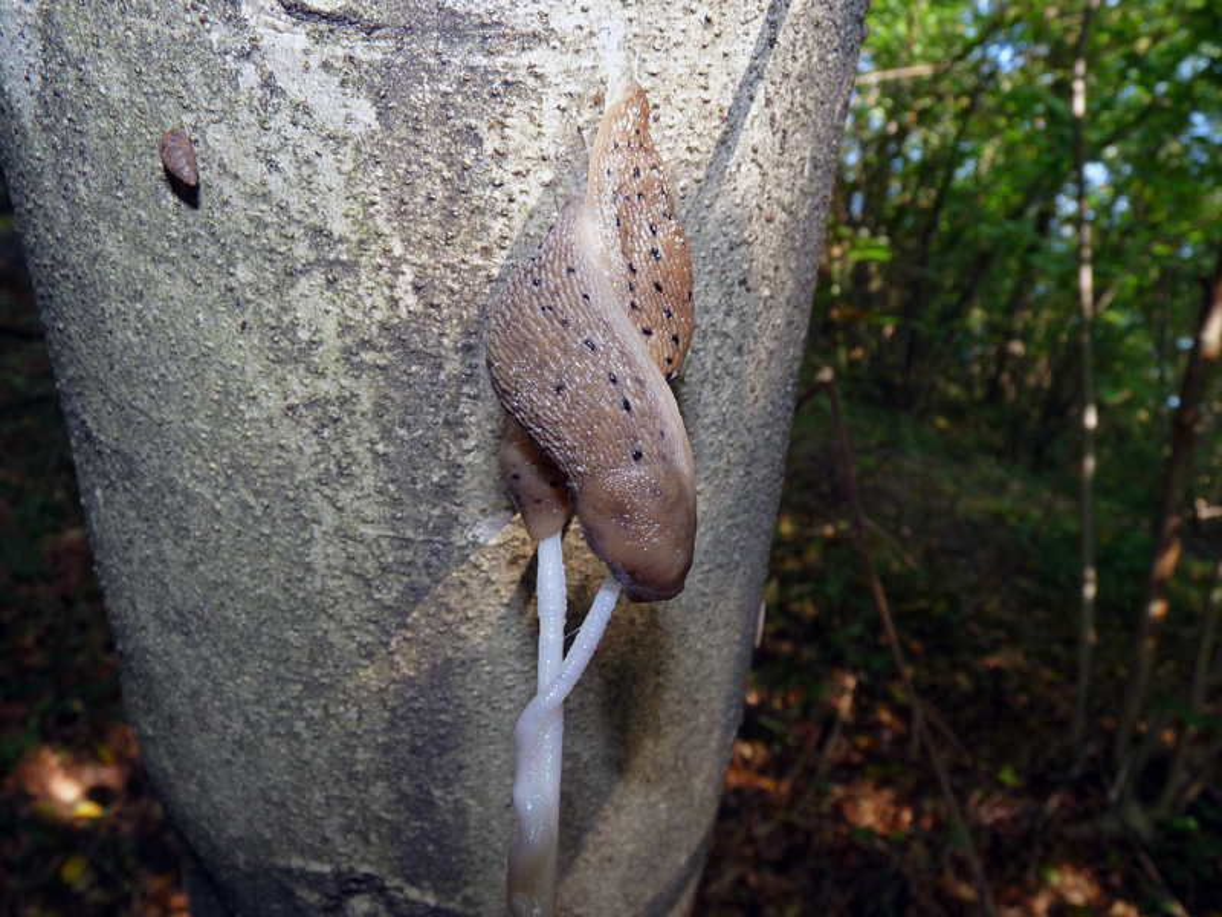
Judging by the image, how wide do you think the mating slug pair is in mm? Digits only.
39
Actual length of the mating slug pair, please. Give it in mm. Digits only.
100
